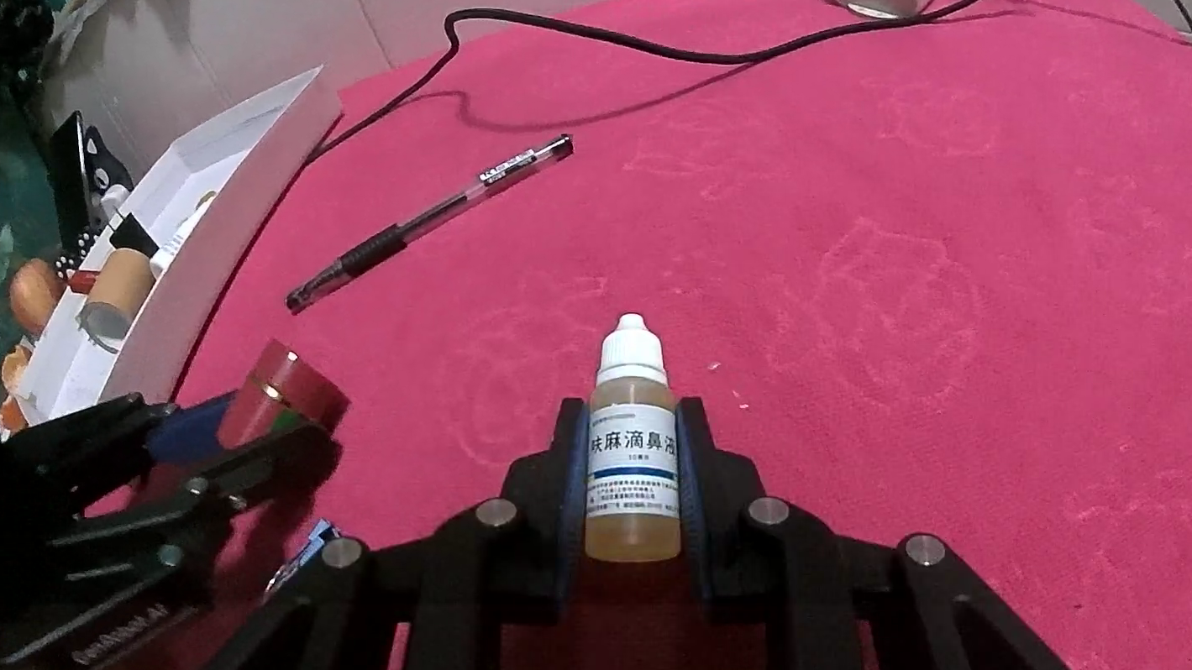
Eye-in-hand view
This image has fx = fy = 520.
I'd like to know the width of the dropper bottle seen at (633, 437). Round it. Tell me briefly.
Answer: Just about 2cm.
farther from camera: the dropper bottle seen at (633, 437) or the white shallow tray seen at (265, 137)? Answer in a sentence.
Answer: The white shallow tray, it's more distant.
